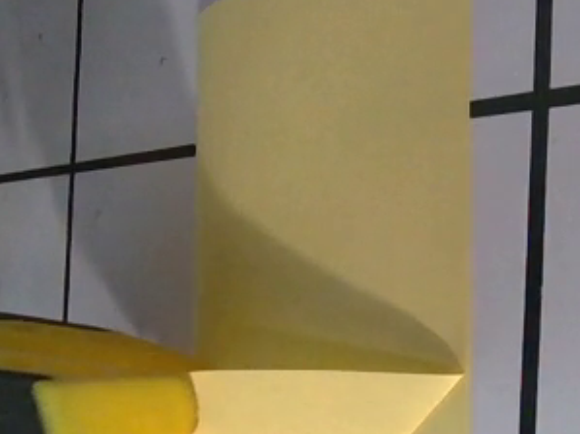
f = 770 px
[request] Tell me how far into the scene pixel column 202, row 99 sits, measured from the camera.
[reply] Somewhere near 0.245m.
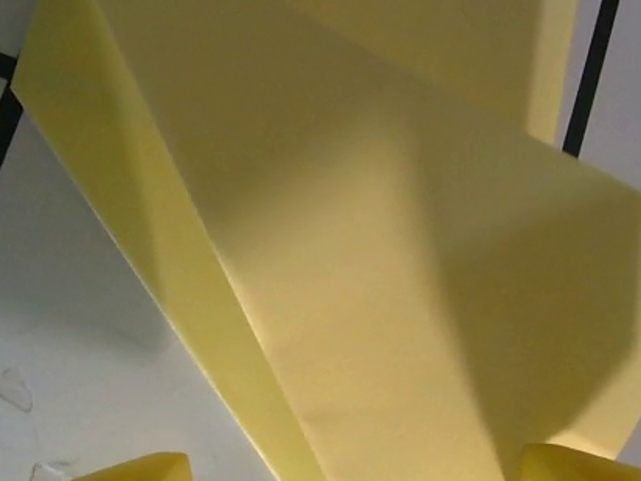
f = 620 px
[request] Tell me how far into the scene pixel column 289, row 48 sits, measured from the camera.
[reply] Somewhere near 0.110m.
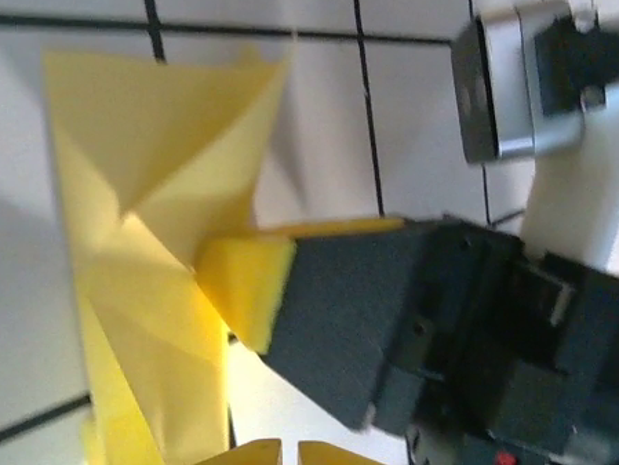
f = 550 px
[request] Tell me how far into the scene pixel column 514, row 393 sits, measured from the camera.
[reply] Somewhere near 0.122m.
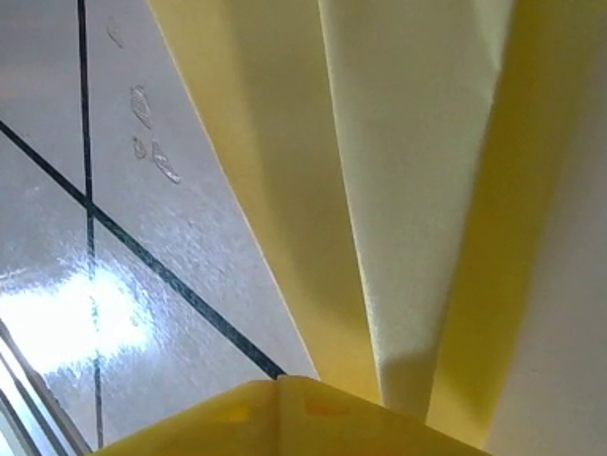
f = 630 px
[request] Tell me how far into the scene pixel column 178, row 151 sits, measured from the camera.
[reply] Somewhere near 0.123m.
